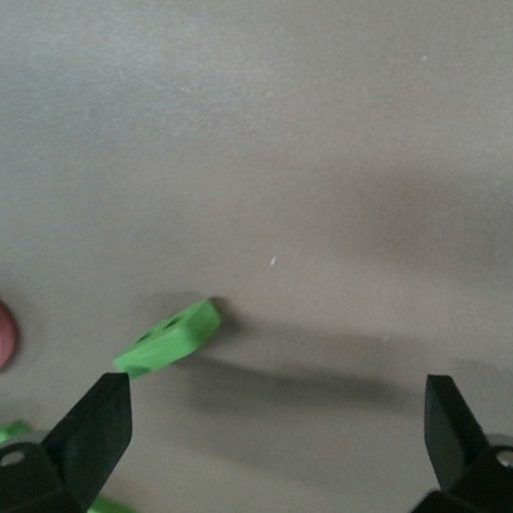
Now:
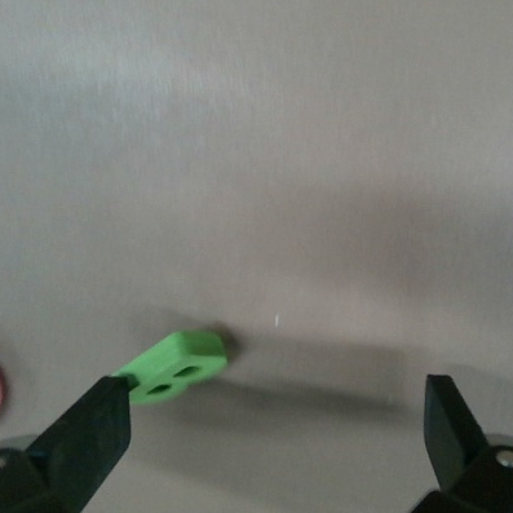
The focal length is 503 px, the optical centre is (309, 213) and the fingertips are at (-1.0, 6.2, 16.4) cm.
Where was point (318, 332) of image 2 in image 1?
[319, 309]
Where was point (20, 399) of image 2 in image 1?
[31, 345]
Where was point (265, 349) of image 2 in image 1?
[266, 324]
